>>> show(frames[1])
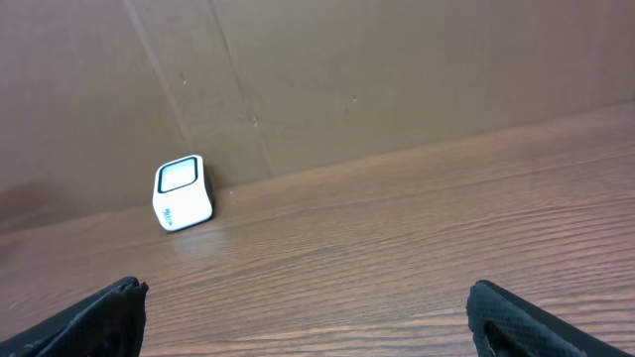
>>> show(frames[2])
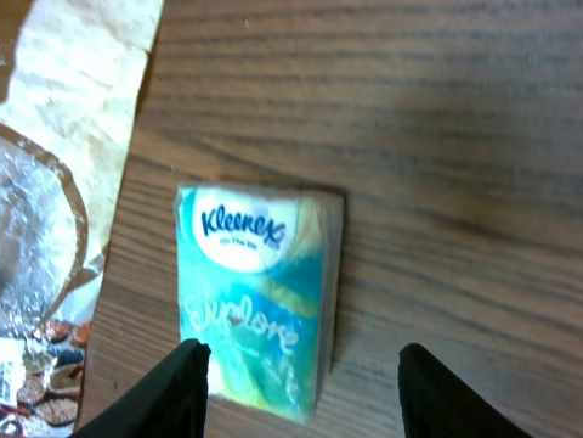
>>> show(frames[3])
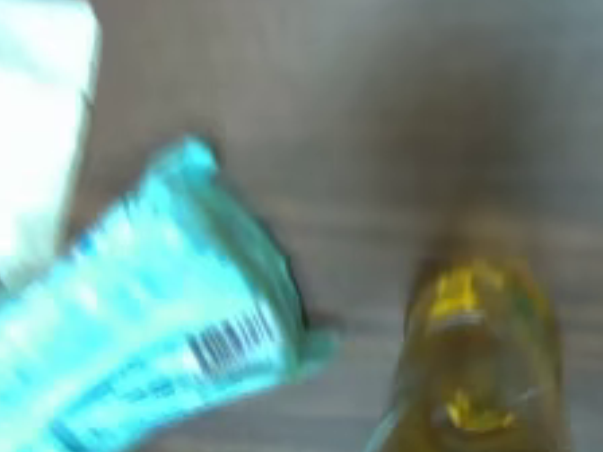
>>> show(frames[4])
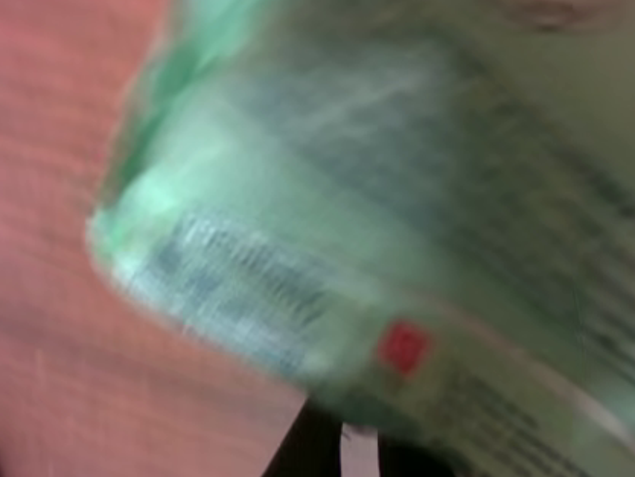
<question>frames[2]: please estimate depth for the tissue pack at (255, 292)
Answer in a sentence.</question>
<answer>Looking through the camera, the tissue pack at (255, 292) is about 0.124 meters away.</answer>
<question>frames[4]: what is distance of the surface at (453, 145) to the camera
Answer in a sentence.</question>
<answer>The surface at (453, 145) appears at a camera distance of 0.077 meters.</answer>
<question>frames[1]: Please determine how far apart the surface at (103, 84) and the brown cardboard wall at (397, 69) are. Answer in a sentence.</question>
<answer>The surface at (103, 84) and the brown cardboard wall at (397, 69) are 0.540 meters apart.</answer>
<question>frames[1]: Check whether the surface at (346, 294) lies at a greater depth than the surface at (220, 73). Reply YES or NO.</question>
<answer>NO</answer>
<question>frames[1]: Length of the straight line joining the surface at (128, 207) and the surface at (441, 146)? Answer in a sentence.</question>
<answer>The real-world distance between the surface at (128, 207) and the surface at (441, 146) is approximately 0.669 meters.</answer>
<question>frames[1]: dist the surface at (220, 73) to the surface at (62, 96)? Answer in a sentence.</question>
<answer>The Euclidean distance from the surface at (220, 73) to the surface at (62, 96) measures 0.324 meters.</answer>
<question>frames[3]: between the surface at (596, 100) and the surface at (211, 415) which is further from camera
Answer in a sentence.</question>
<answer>Between the surface at (211, 415) and the surface at (596, 100), the one that lies farther from the camera is the surface at (211, 415).</answer>
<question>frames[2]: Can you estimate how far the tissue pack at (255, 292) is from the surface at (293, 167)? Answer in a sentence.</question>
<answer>The 3D distance between the surface at (293, 167) and the tissue pack at (255, 292) comes to 0.047 meters.</answer>
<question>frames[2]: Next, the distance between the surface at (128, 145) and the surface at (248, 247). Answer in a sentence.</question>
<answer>The segment joining the surface at (128, 145) and the surface at (248, 247) has a length of 0.082 meters.</answer>
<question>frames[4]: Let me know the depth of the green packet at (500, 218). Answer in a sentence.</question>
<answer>The green packet at (500, 218) lies at roughly 0.078 meters from the camera.</answer>
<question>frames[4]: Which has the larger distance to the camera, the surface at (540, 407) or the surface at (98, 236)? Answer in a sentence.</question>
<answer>As for the surface at (540, 407) and the surface at (98, 236), the farther away is the surface at (98, 236).</answer>
